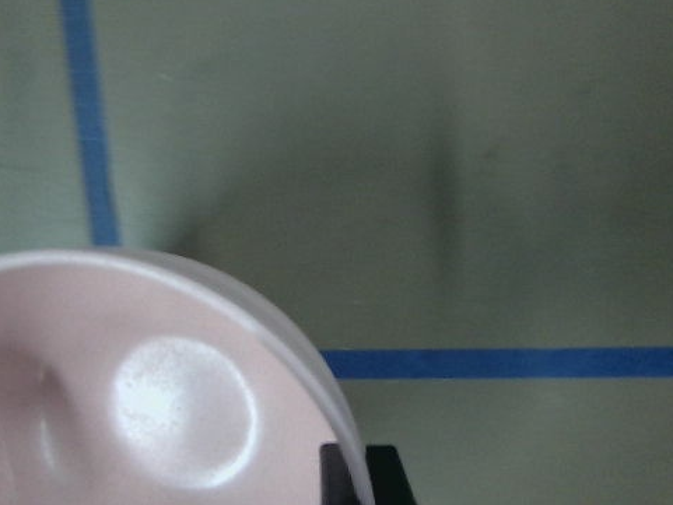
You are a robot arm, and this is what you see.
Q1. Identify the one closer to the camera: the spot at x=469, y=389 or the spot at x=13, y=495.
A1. spot at x=13, y=495

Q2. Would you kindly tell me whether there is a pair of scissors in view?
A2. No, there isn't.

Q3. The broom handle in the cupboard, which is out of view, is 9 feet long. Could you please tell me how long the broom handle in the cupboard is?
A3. 9 feet

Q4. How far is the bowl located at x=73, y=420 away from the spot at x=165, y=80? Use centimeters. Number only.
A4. 10.7

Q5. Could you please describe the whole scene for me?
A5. A pale pinkish, round, bowl-like object fills the lower left of the view, with dark gripper fingers at its rim. Behind it is a dull grey-green surface marked with blue stripes, with soft shadows across it.

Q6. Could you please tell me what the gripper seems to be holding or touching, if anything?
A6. The gripper's dark fingers appear to be on either side of the rim of a pale pinkish, bowl-like object.

